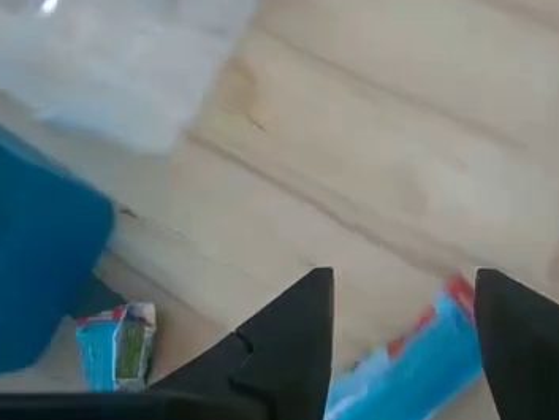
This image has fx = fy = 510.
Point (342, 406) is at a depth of 218 mm.
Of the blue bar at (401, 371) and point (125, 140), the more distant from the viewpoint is point (125, 140).
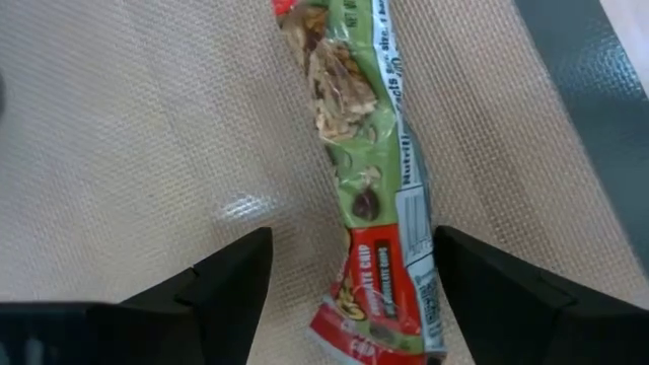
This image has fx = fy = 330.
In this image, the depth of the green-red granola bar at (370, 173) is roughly 85 mm.
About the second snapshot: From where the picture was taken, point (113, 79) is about 122 mm away.
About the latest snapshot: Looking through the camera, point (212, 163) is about 119 mm away.
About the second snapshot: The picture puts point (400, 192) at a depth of 85 mm.
